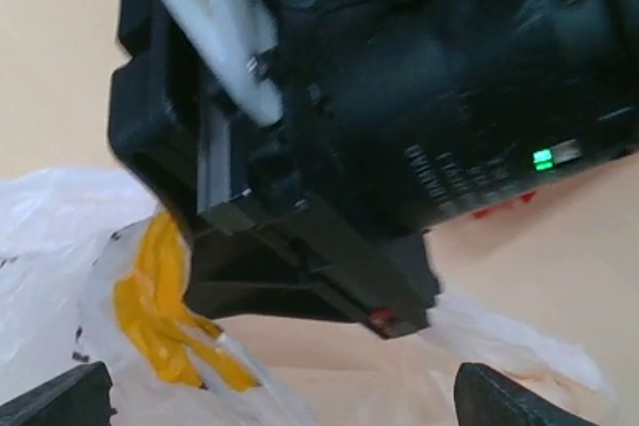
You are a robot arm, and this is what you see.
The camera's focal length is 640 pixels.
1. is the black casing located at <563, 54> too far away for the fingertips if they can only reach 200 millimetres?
Nope
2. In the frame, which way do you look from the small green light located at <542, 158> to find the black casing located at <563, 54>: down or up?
up
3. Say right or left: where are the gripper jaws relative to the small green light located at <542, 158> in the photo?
left
